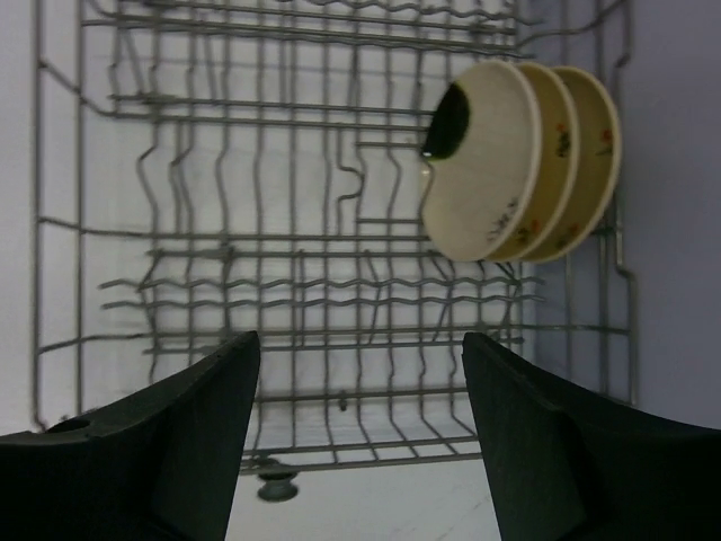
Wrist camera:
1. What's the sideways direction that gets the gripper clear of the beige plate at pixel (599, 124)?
Left
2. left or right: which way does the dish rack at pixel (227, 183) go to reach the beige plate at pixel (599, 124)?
Right
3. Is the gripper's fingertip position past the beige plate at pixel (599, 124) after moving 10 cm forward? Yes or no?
No
